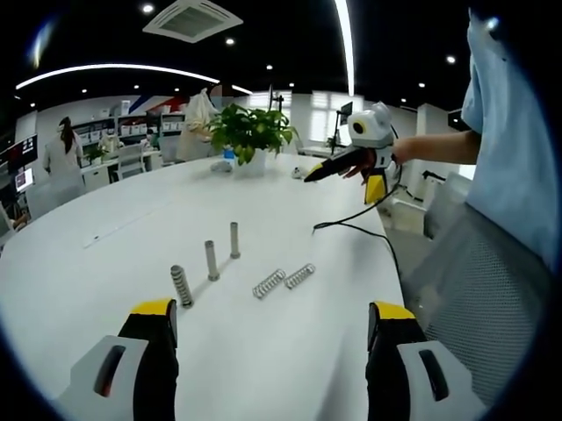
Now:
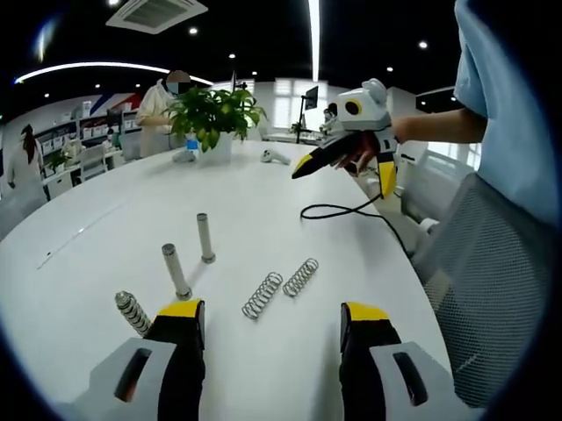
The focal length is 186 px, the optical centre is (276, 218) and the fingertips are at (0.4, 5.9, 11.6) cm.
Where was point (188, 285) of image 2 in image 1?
[218, 271]
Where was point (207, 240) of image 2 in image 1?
[236, 243]
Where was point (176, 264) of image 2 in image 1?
[212, 255]
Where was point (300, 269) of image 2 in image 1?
[301, 269]
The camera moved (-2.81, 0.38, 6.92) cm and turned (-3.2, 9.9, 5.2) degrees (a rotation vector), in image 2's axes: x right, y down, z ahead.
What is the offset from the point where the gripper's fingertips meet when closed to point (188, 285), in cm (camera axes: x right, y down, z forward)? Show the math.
Same point in image 1: (218, 271)
Lens distortion: too large to triangulate
Depth ≈ 16.4 cm
Right of the camera ≈ -8.9 cm
Down from the camera ≈ 6.8 cm
From the fingertips = (right, down, depth) - fingertips = (-8.9, 6.8, 16.4) - (0.4, 5.9, 11.6) = (-9.3, 0.9, 4.8) cm
Would the fingertips close on that exact spot? no
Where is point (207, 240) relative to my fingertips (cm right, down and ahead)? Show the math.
Same point in image 1: (236, 243)
Lens distortion: small
Corrected for the turn = (236, 243) rotated by (3.2, -9.9, -5.2) degrees = (203, 239)
Disparity in x = 203 - 207 = -4 px, too small to triangulate
Depth ≈ 18.9 cm
Right of the camera ≈ -7.3 cm
Down from the camera ≈ 2.4 cm
From the fingertips = (right, down, depth) - fingertips = (-7.3, 2.4, 18.9) - (0.4, 5.9, 11.6) = (-7.7, -3.5, 7.3) cm
Would the fingertips close on that exact spot? no
